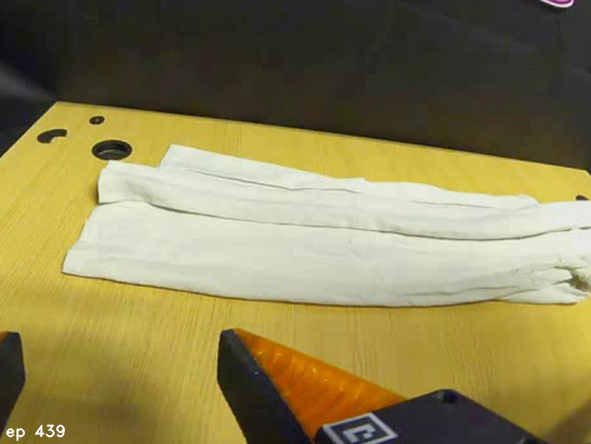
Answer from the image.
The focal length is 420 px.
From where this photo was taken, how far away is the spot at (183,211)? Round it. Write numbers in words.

forty-four centimetres

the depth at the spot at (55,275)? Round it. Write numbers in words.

thirty-two centimetres

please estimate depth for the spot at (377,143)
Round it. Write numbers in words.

sixty-six centimetres

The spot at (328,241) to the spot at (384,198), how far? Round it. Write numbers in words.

thirteen centimetres

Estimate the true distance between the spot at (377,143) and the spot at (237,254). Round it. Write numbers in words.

thirty-seven centimetres

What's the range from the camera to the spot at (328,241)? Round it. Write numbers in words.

forty-four centimetres

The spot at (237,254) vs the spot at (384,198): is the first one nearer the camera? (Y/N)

Y

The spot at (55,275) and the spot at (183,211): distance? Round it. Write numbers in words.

sixteen centimetres

